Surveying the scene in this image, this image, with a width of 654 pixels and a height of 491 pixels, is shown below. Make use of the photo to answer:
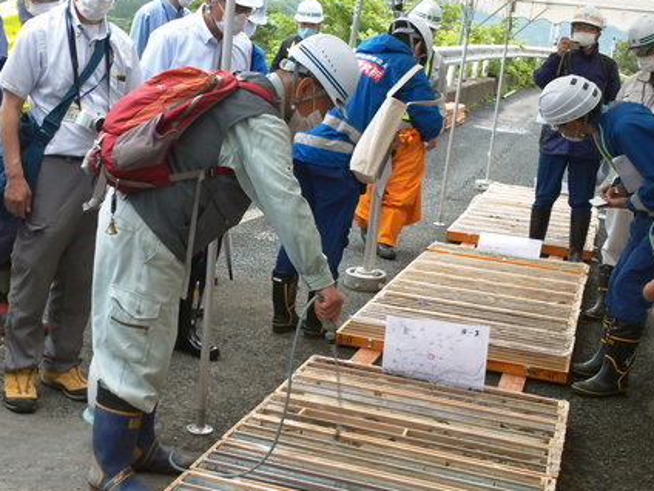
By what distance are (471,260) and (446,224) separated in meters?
2.36

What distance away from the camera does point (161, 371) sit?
3282 mm

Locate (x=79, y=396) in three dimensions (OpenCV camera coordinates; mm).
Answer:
(-1161, 707, 4284)

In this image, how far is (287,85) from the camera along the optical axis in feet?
11.0

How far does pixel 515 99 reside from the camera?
2145cm

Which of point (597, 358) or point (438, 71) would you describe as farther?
point (438, 71)

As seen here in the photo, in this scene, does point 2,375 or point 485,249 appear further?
point 485,249

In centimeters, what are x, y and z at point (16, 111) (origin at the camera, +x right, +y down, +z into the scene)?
(-137, -59, 401)

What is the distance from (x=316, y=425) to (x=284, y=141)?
1.47 m

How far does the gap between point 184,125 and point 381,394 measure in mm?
1872

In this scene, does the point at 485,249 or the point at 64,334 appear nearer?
the point at 64,334

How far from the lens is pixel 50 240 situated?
406cm

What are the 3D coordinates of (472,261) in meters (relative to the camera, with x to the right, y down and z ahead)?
(1.07, 0.12, 6.94)

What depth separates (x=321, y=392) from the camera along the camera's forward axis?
4.34 meters

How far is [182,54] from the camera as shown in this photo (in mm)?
5590

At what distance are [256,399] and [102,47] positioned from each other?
1836 mm

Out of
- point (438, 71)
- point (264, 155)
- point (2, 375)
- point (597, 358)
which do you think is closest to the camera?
point (264, 155)

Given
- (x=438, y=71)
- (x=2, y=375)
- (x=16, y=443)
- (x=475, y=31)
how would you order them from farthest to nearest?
(x=475, y=31) > (x=438, y=71) > (x=2, y=375) > (x=16, y=443)

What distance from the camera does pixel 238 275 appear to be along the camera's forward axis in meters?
6.69

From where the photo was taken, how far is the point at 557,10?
13.3 meters

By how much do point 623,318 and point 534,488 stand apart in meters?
1.74

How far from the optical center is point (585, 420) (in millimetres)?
4776

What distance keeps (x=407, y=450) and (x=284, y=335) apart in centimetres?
188
